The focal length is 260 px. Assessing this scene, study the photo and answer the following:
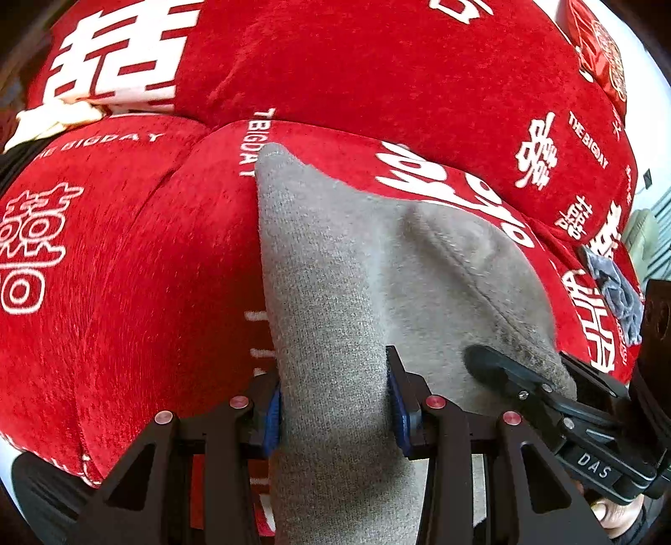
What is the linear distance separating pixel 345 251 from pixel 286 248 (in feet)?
0.100

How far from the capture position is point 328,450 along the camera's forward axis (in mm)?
79

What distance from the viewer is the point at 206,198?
0.712 ft

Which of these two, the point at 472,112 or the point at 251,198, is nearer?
the point at 251,198

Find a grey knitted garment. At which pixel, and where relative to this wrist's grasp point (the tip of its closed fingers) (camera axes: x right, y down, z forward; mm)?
[357,268], offset (10, -43, -4)

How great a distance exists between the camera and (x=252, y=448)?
2.47 inches

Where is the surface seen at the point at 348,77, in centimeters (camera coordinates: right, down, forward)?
(1.5, -31.0, 29.4)

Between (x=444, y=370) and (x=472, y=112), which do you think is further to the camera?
(x=472, y=112)

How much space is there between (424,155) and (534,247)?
0.288 m

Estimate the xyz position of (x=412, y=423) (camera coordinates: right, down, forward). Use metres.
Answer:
(0.023, 0.043, 0.071)

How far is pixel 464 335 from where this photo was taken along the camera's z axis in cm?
14.3

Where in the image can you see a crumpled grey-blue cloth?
(617, 289)

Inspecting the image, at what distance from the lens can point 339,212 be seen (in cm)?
15.7

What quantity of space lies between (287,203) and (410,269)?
88mm

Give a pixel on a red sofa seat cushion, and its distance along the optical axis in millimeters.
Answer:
(126,273), 162 millimeters

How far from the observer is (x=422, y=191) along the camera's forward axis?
0.339 meters

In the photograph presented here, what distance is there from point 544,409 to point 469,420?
6.4cm

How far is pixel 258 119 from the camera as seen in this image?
346mm

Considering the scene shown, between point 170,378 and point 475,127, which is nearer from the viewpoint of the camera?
point 170,378

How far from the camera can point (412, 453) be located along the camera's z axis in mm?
64
